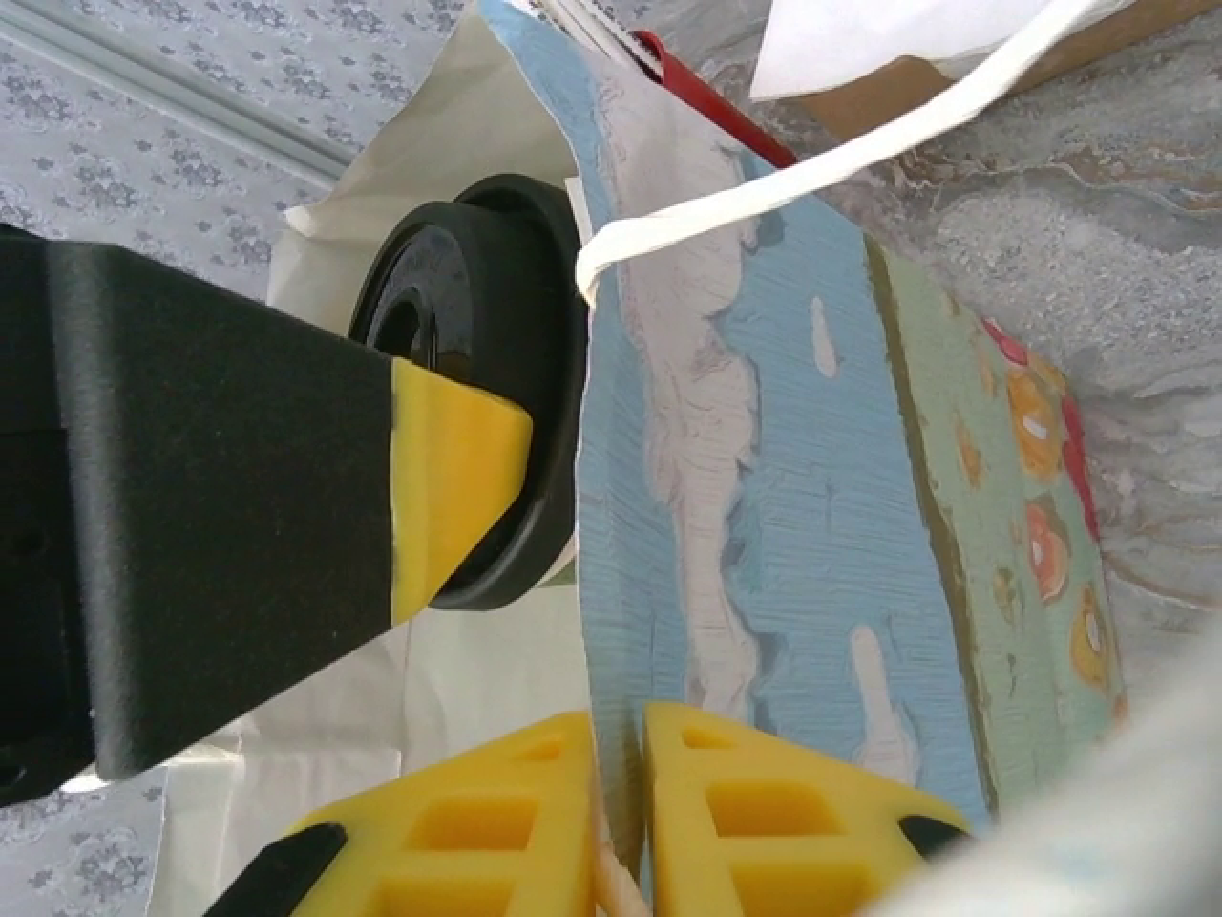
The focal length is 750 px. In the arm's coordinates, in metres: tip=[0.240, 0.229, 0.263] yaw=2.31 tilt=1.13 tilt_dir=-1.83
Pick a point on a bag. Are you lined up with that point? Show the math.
Bag: at (802, 480)
Where the gripper would land if it went straight down: (622, 741)
Gap right in the image ≈ -0.005 m (as if seen from straight overhead; perspective puts the point's pixel right of the landing spot)
Gap up in the image ≈ 0.052 m
Image right, in the arm's axes = (cos(yaw), sin(yaw)) = (cos(2.31), sin(2.31)) = (-0.674, 0.739)
Image up, in the arm's axes = (-sin(yaw), cos(yaw)) = (-0.739, -0.674)
Move = gap right × image right + gap up × image up = -0.005 × (-0.674, 0.739) + 0.052 × (-0.739, -0.674) = (-0.035, -0.039) m
Target = tip + move = (0.240, 0.229) + (-0.035, -0.039) = (0.205, 0.190) m
Distance to move = √((-0.035)² + (-0.039)²) = 0.052 m
Lined up (within 0.02 m)? 0.052 ≥ 0.02, so no
